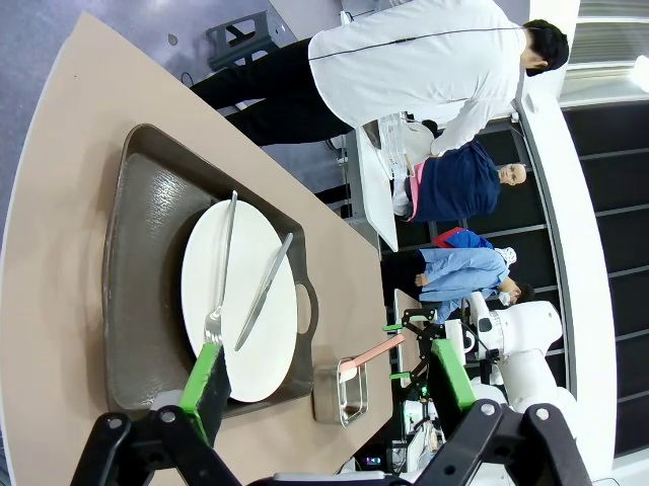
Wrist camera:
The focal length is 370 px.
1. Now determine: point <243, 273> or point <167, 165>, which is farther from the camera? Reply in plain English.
That would be point <243, 273>.
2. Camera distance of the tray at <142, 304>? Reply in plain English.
Estimated at 317 mm.
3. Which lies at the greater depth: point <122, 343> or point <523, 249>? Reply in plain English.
It's point <523, 249>.
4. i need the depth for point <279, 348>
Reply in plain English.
Approximately 508 mm.
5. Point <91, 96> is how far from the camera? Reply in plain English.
The camera is 278 mm from point <91, 96>.
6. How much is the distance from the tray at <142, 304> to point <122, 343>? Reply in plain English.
Around 46 mm.
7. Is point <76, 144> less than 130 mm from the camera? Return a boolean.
false
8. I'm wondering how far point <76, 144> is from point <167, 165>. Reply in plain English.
Just about 119 mm.
